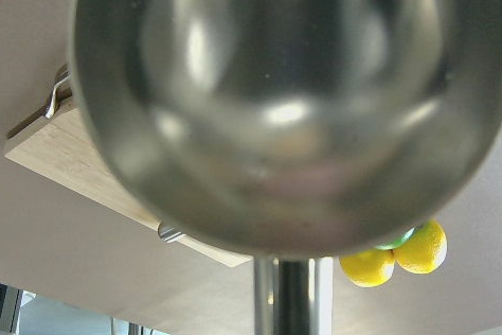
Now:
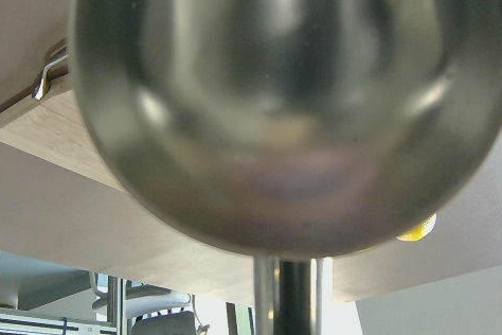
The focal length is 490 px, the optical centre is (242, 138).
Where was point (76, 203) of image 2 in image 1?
[88, 233]
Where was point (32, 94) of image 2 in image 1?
[43, 114]
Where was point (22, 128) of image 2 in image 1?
[34, 147]
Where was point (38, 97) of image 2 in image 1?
[49, 115]
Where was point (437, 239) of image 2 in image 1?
[458, 282]
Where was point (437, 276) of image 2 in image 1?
[466, 329]
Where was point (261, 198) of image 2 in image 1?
moved
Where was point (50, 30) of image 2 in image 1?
[59, 50]
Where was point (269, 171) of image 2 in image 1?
moved
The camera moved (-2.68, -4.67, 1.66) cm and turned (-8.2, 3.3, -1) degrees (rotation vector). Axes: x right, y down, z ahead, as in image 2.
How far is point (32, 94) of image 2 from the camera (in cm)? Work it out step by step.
Match in image 1: (43, 114)
Lens distortion: small
With the camera's turn undone = (43, 114) rotated by (8.2, -3.3, 1) degrees = (6, 37)
Disparity in y = 37 − 94 = -57 px
Pixels from centre = 37 − 138 = -101 px
Depth = (focal length × move down − pixels from centre × move ahead) / disparity = (490 × (-4.67) − (-101) × 1.66) / (-57) = (-2288.3 − (-167.66)) / (-57) = -2120.64 / (-57) = 37.2 cm
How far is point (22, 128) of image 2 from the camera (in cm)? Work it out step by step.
Match in image 1: (34, 147)
Lens distortion: small
With the camera's turn undone = (34, 147) rotated by (8.2, -3.3, 1) degrees = (-2, 72)
Disparity in y = 72 − 128 = -56 px
Pixels from centre = 72 − 138 = -66 px
Depth = (focal length × move down − pixels from centre × move ahead) / disparity = (490 × (-4.67) − (-66) × 1.66) / (-56) = (-2288.3 − (-109.56)) / (-56) = -2178.74 / (-56) = 38.9 cm
